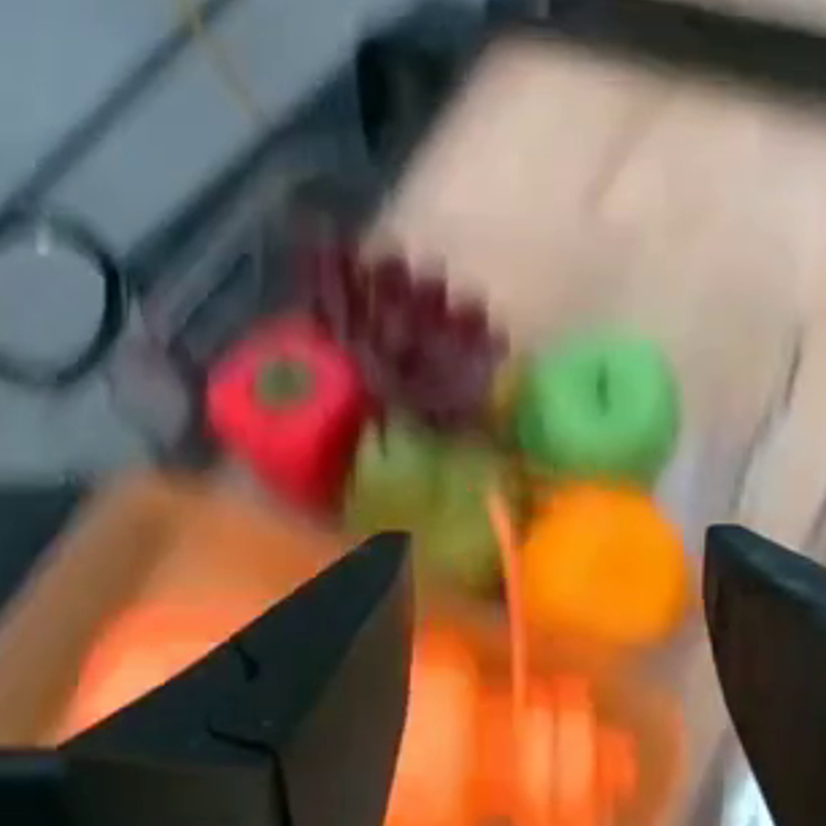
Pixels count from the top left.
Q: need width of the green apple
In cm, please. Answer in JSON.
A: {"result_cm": 6.9}
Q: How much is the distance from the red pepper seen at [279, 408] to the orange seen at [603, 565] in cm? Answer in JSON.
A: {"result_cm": 14.5}
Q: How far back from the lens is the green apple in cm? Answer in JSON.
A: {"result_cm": 36.7}
